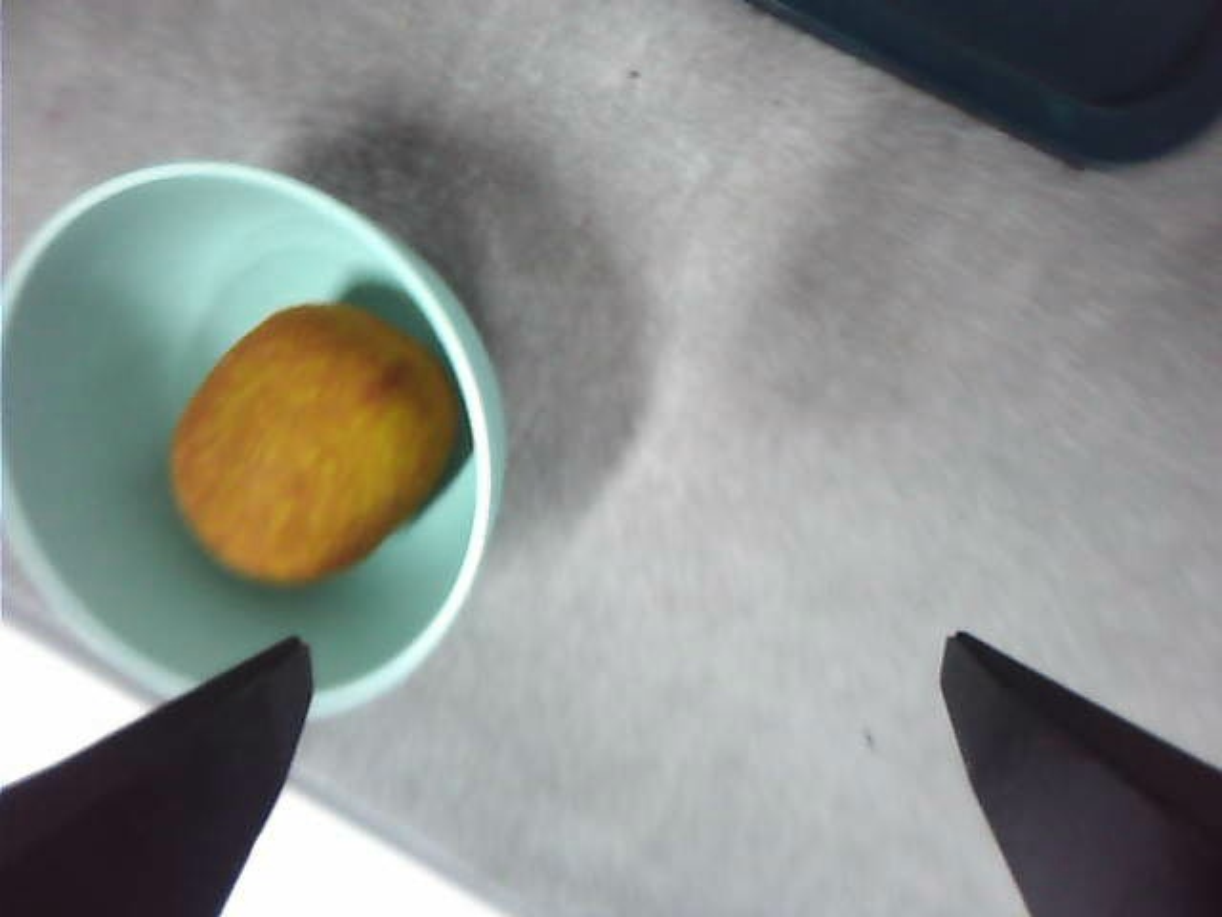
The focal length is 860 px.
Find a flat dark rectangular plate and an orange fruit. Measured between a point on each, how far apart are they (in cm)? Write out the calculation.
Flat dark rectangular plate: at (1041, 65), depth: about 18.9 cm
Orange fruit: at (310, 440), depth: about 19.4 cm
Gap in the image plane: about 18.2 cm
Depth gap = 19.4 - 18.9 = 0.5 cm
Total distance = sqrt(gap in the image plane^2 + depth gap^2) = sqrt(18.2^2 + 0.5^2) = 18.2 cm
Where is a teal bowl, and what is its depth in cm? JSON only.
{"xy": [115, 251], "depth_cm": 19.3}
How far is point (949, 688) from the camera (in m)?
0.120
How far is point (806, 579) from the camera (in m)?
0.226
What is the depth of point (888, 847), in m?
0.237
